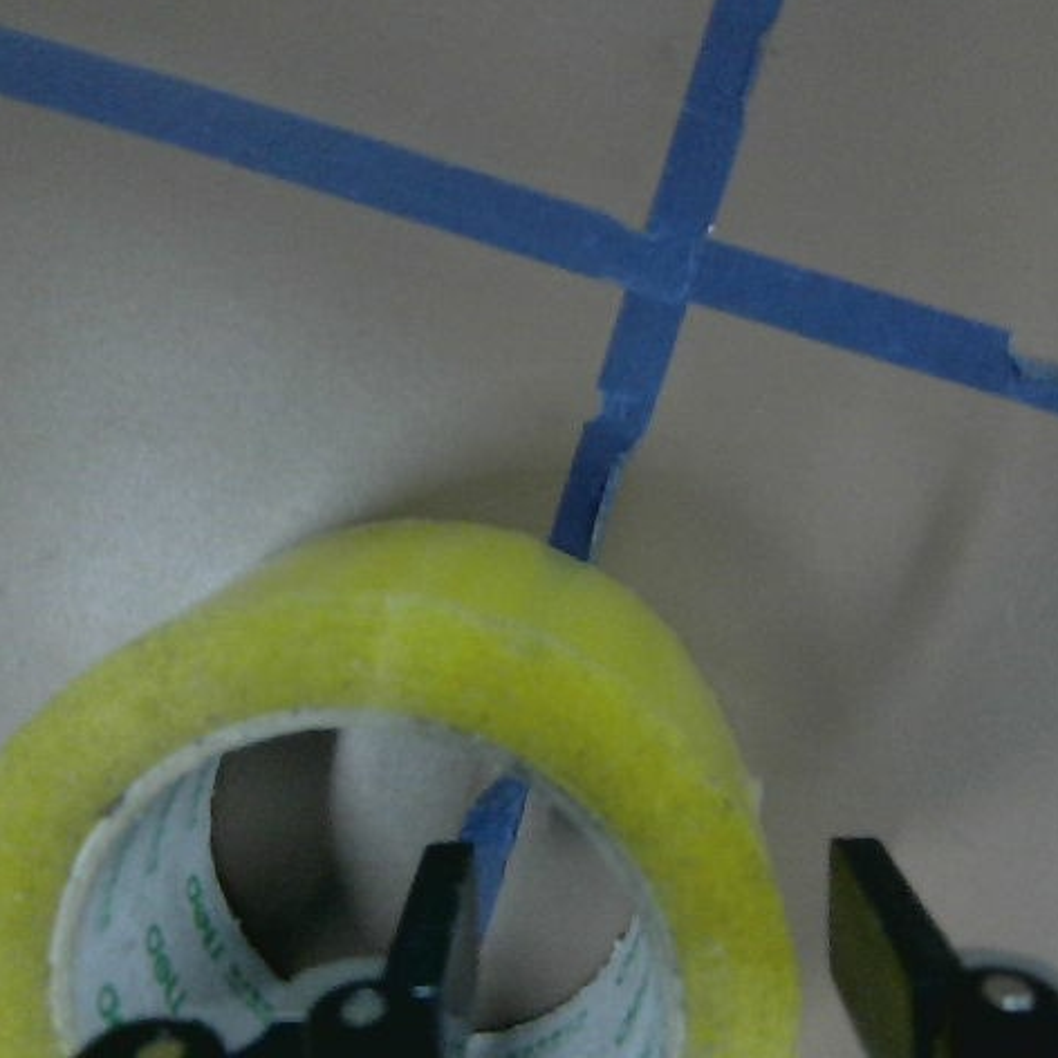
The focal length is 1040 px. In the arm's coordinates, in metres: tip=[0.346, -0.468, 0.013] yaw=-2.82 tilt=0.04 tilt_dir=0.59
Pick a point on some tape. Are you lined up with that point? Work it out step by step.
Tape: pixel (462, 630)
Where the gripper would land: (651, 897)
Offset right in the picture ~ -0.022 m
Offset up in the picture ~ 0.050 m
Picture right, in the arm's axes = (cos(yaw), sin(yaw)) = (cos(-2.82), sin(-2.82)) = (-0.949, -0.316)
Picture up, in the arm's axes = (-sin(yaw), cos(yaw)) = (0.316, -0.949)
Move = offset right * picture right + offset up * picture up = -0.022 * (-0.949, -0.316) + 0.050 * (0.316, -0.949) = (0.037, -0.040) m
New position = tip + move = (0.346, -0.468) + (0.037, -0.040) = (0.383, -0.508) m
Length of the move = sqrt(0.037**2 + (-0.040)**2) = 0.054 m
Lined up (within 0.02 m)? 0.054 >= 0.02, so no
